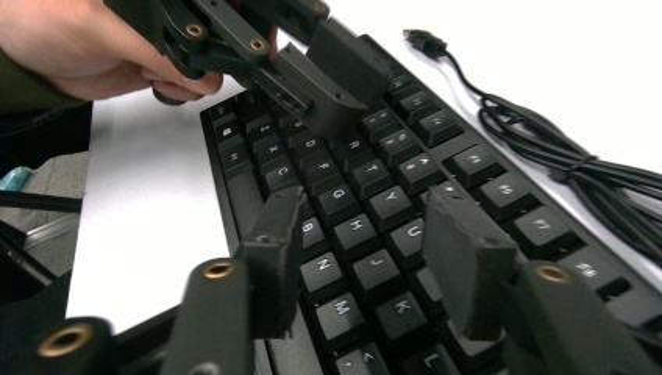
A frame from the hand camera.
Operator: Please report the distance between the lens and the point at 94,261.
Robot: Approx. 0.188 meters
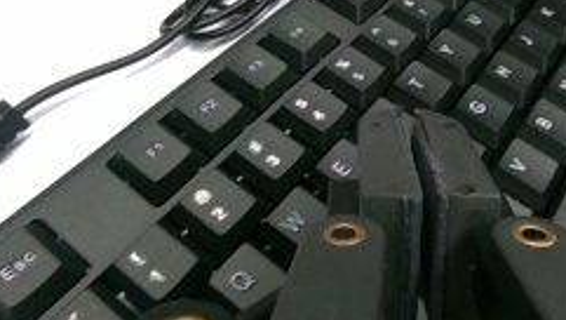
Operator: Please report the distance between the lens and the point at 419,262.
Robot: Approx. 0.075 meters
